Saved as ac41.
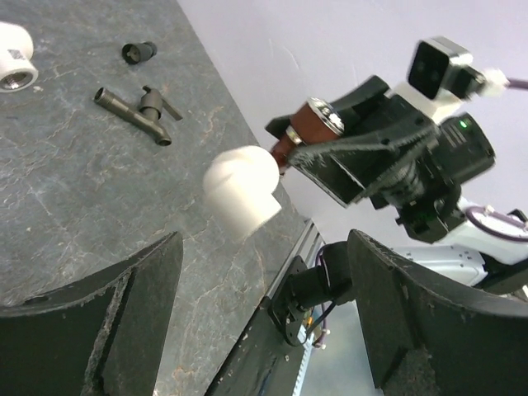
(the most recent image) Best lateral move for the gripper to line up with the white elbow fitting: left.
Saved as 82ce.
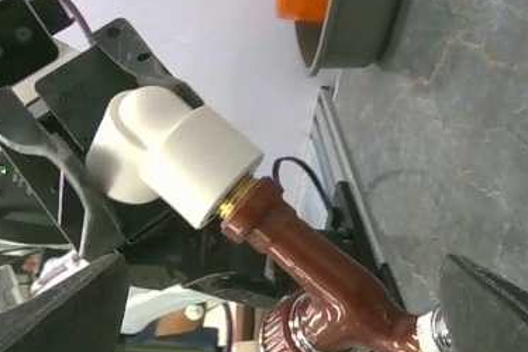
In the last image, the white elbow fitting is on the left.
